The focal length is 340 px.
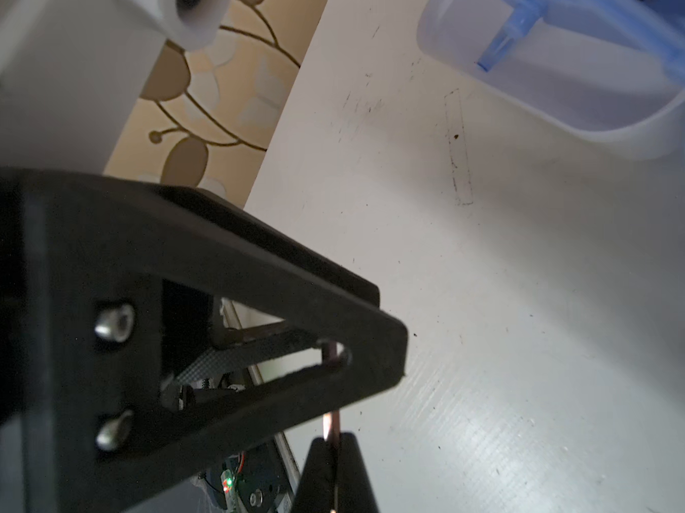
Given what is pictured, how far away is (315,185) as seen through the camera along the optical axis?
0.369m

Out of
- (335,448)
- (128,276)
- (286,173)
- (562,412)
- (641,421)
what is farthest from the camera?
(286,173)

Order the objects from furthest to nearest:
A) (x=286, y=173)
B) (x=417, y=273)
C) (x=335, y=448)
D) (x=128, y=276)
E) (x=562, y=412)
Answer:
(x=286, y=173) > (x=417, y=273) > (x=562, y=412) > (x=335, y=448) > (x=128, y=276)

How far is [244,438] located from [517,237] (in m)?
0.180

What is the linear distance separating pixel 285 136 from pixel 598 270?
37.9 centimetres

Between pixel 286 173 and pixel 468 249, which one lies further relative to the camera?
pixel 286 173

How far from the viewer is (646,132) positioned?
0.131 metres

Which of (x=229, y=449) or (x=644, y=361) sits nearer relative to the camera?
(x=229, y=449)

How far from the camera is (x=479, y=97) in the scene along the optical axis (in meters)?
0.237

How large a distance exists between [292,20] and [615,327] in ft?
1.780

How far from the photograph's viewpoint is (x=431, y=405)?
0.711 feet

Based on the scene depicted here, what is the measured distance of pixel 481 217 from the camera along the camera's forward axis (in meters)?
0.217

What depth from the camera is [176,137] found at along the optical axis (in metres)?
0.504

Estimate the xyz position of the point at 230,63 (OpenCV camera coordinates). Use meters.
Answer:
(-0.165, -0.264, 0.495)

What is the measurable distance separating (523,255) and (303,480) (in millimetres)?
169

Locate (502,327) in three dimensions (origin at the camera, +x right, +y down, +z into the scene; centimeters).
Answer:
(9.0, 3.8, 19.4)

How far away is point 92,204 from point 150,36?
5.4cm

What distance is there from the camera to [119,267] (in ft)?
0.187

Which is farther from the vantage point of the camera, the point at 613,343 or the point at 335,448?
the point at 613,343

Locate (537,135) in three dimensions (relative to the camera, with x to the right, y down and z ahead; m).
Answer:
(0.113, -0.065, 0.202)

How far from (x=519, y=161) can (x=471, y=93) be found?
0.218 feet

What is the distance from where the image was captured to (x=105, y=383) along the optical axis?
0.060m

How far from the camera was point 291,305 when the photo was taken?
74 mm
